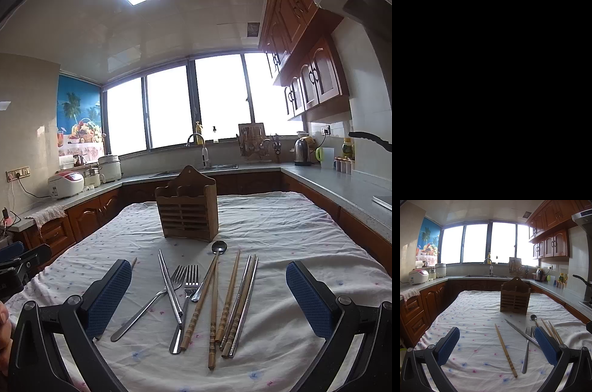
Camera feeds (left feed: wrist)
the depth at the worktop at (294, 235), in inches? The camera is 15.8 inches from the worktop at (294, 235).
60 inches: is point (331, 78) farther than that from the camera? no
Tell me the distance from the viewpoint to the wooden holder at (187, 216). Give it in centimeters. Roughly 45.7 centimeters from the viewpoint.
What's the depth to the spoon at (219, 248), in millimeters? The depth is 392 millimeters.
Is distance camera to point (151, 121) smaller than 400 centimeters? yes
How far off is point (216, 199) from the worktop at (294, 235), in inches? Looks like 8.7 inches.
